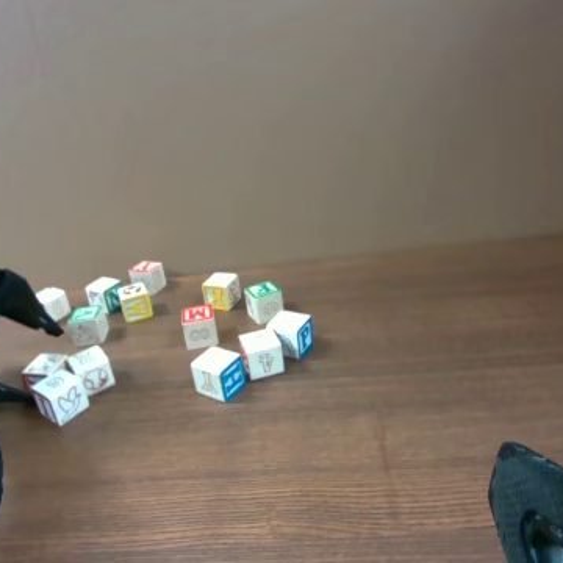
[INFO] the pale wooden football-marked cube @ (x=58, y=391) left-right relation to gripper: Left.
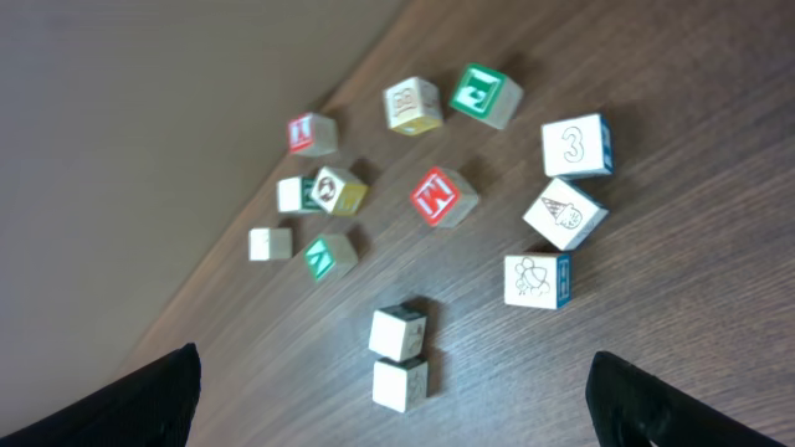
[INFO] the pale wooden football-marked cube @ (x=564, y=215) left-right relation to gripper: Right.
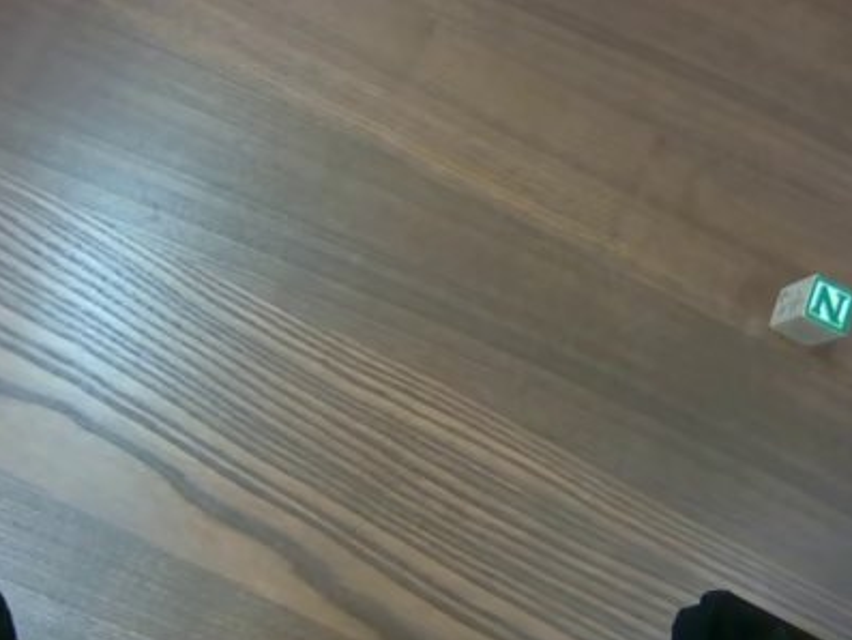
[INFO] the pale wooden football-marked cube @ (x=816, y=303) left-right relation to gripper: Right.
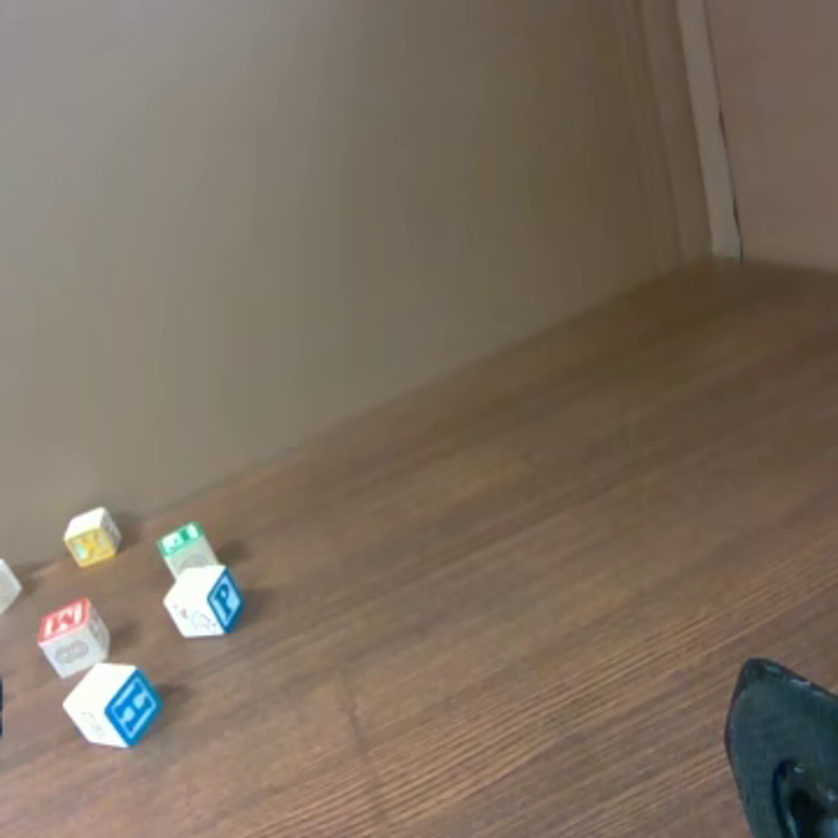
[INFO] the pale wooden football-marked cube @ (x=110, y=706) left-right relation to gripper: Left.
